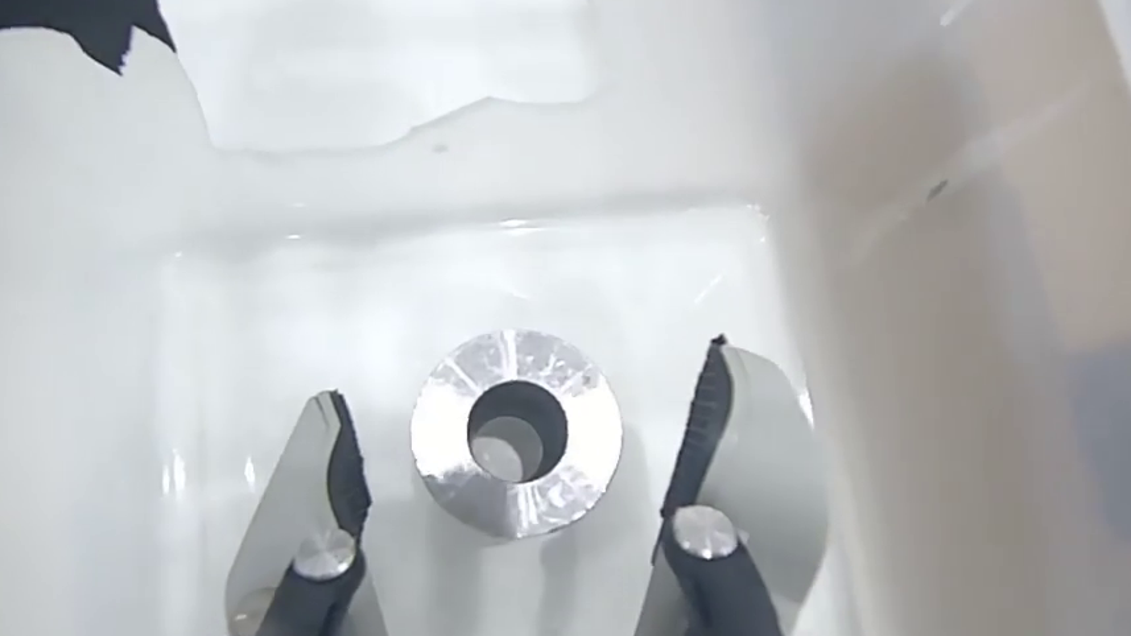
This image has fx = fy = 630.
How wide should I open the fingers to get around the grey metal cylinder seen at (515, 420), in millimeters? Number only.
38
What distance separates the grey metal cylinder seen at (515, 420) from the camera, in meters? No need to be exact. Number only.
0.12
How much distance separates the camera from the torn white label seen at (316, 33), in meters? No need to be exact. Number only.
0.11
